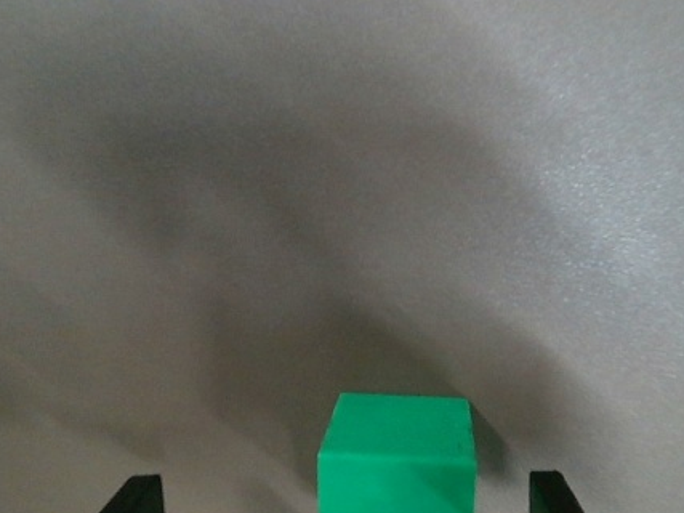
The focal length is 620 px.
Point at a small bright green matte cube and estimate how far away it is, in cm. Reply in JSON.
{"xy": [396, 462], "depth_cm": 12.6}
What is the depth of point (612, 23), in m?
0.136
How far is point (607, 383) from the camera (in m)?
0.152
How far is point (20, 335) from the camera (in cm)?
16.3
